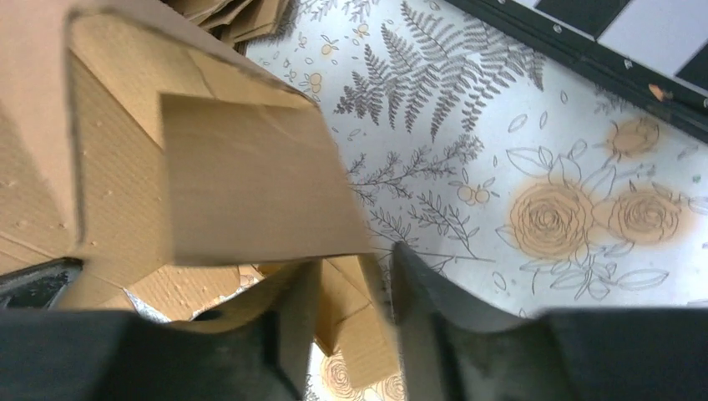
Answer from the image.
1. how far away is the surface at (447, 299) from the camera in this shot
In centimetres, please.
I'd estimate 8.5 cm.
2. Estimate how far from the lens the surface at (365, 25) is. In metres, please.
Depth: 0.264 m.
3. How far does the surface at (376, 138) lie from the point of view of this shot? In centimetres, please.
Depth: 25.4 cm.
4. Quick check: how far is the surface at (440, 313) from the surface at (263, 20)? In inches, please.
11.1 in or so.
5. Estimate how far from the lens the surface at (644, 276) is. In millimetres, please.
Depth: 173 mm.
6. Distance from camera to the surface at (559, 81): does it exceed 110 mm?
yes
